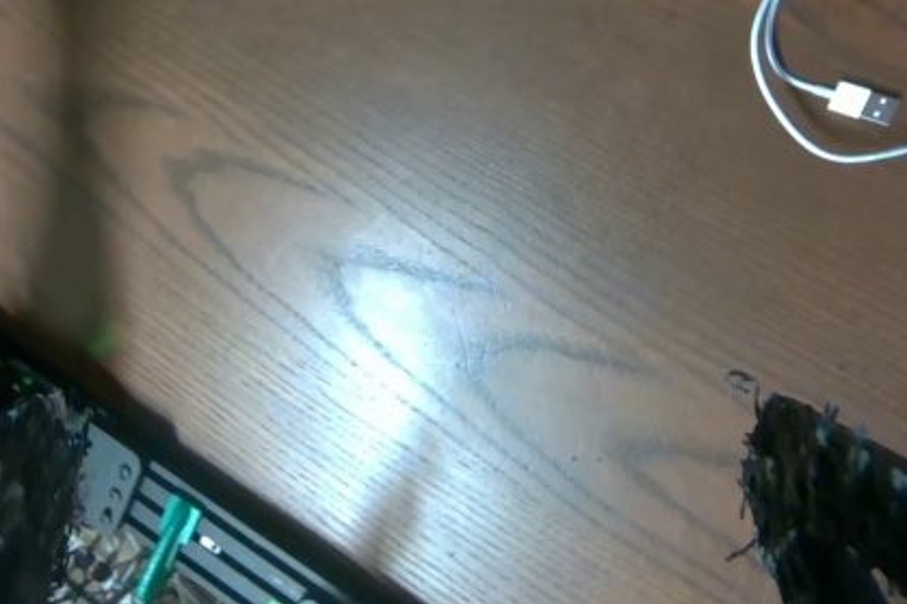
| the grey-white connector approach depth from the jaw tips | 237 millimeters. |
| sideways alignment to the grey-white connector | 207 millimeters right. |
